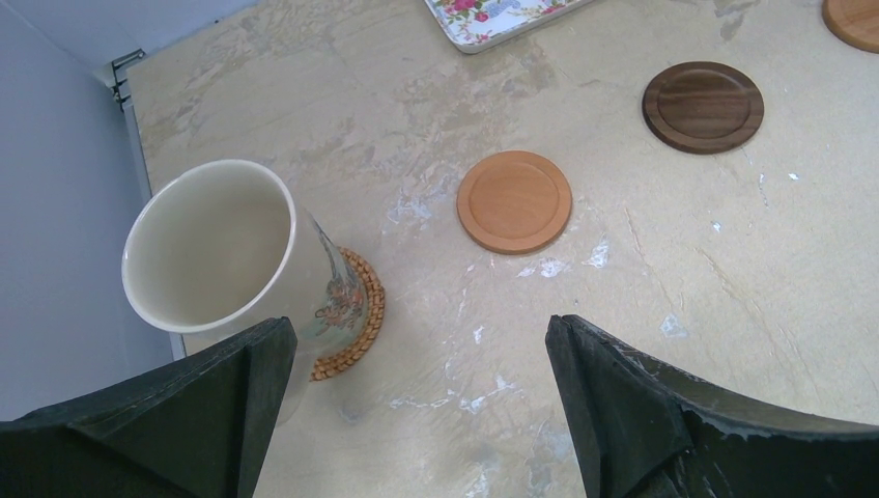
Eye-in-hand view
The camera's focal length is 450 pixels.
**Is the floral tray near 480,23 on the right-hand or left-hand side of the woven coaster near 331,365 in this picture?**
right

**Taking the cream mug as reference, does the floral tray near 480,23 lie to the right or left of it in the picture?**
right

**If the gripper moves 200 millimeters straight forward, do its fingertips overshoot the position level with the woven coaster near 331,365?**
yep

**With the woven coaster near 331,365 as the reference, is the floral tray near 480,23 down or up on screen?**
up

**Determine whether the cream mug is down or up from the floral tray near 480,23 in the image.**
down

